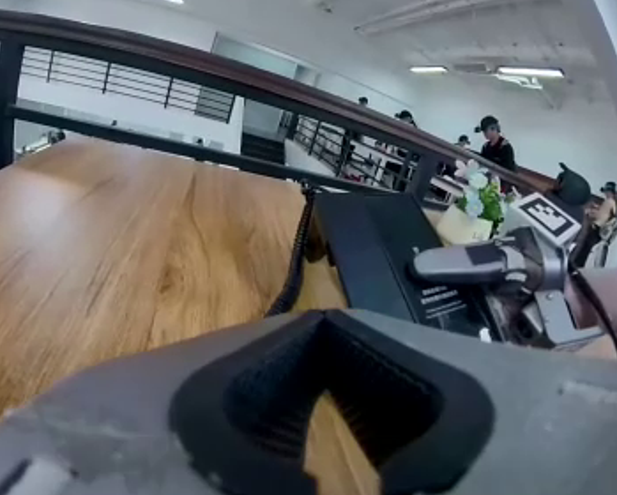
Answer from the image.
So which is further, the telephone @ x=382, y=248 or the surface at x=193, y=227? the surface at x=193, y=227
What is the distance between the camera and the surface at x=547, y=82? 303 cm
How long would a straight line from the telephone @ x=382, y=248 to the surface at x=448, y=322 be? 9 cm
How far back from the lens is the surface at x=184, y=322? 20 cm
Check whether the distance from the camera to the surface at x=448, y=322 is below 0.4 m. yep
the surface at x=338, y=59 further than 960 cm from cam nope
